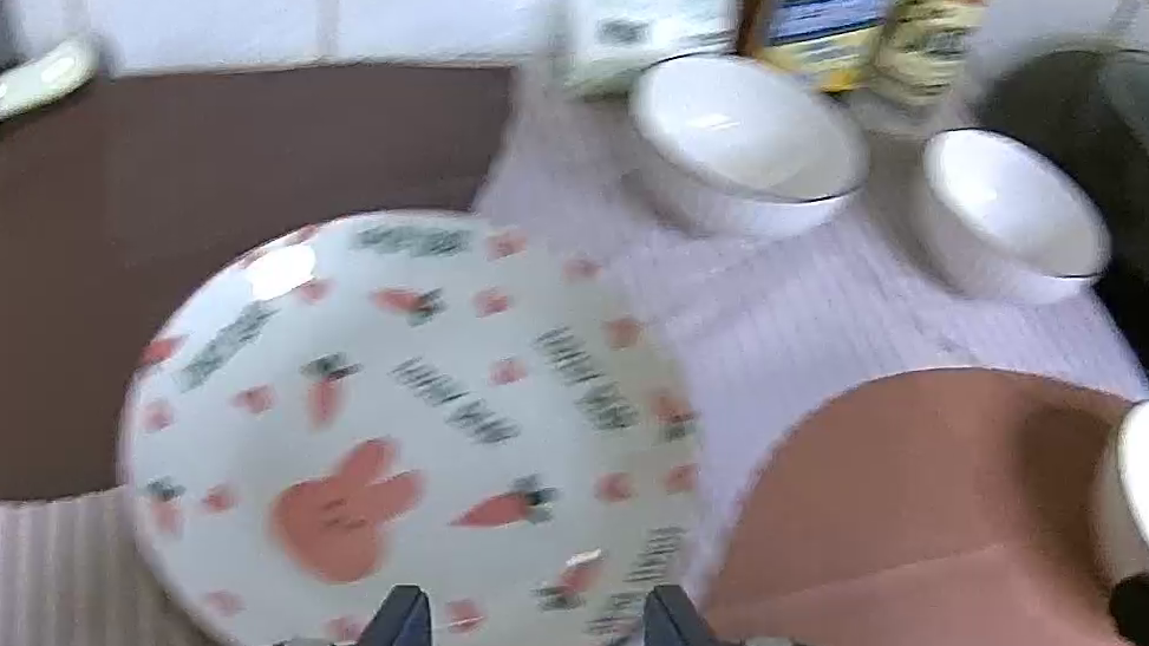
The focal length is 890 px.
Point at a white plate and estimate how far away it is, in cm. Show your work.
Position in the image: (390, 399)
Endpoints: (139, 373), (691, 526)
Span in pixels = √((691 − 139)² + (526 − 373)²) = 573 px
Actual span ≈ 19.8 cm
Distance from the camera = focal length × actual span / span in pixels = 890 × 19.8 / 573 = 30.8 cm
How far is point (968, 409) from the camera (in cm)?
40.3
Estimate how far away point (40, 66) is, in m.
0.408
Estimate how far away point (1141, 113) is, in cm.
45.7
